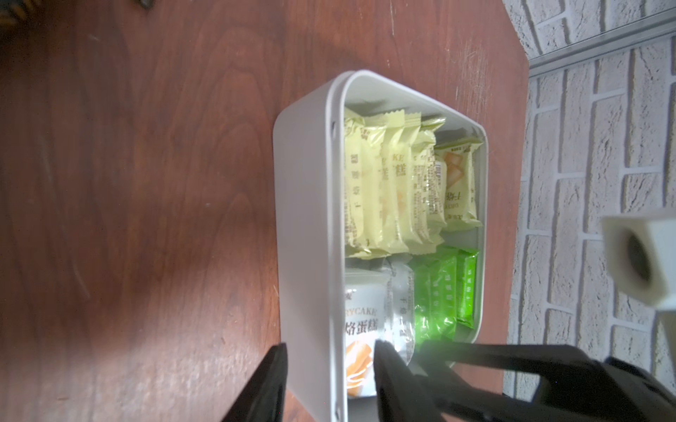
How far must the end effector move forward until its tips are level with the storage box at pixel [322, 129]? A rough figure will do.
5 centimetres.

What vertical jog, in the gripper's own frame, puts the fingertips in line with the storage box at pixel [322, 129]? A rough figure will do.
7 centimetres up.

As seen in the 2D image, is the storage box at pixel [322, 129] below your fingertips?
No.

